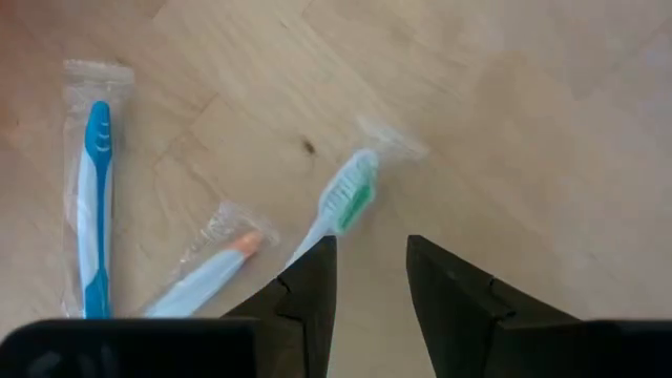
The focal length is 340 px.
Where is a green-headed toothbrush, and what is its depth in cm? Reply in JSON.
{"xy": [341, 205], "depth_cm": 13.2}
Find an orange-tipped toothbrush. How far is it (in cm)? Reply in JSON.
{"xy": [210, 274], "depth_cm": 14.7}
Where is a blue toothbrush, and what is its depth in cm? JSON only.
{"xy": [95, 210], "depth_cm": 15.1}
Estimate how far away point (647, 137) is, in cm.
11.3
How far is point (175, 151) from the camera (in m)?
0.149
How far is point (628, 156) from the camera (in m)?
0.115
